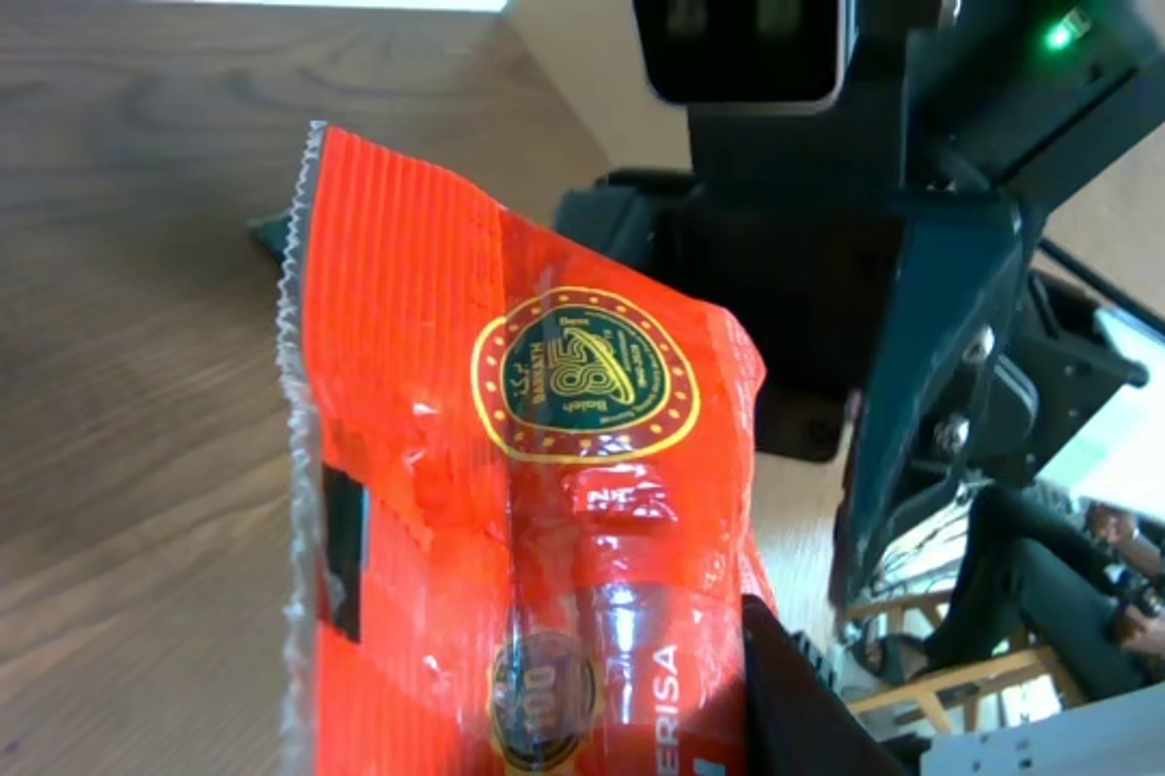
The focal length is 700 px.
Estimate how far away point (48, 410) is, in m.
0.339
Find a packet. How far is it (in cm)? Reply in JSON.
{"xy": [518, 389], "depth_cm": 7.9}
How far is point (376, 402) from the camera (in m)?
0.071
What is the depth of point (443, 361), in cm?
7.7
